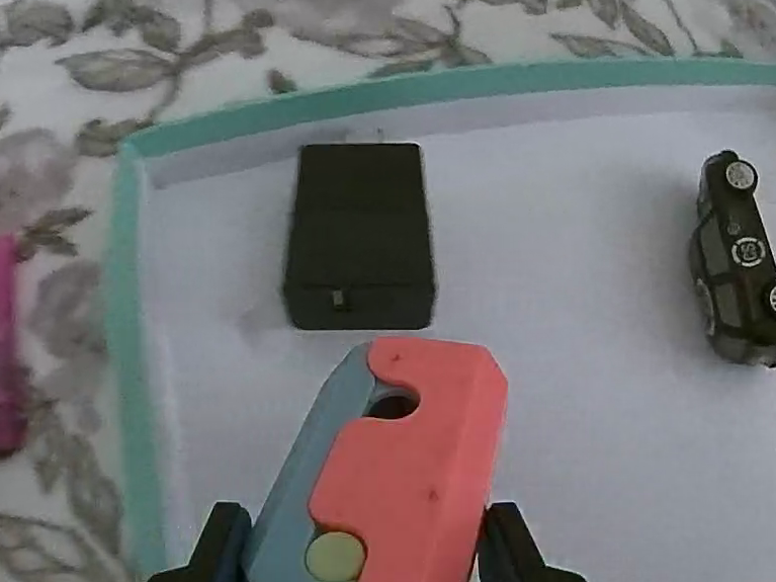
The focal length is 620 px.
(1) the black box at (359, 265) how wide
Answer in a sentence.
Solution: My estimate is 3.8 cm.
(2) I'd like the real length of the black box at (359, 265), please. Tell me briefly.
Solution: 5.6 cm end to end.
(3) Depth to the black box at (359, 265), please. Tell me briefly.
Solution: About 16.6 cm from the camera.
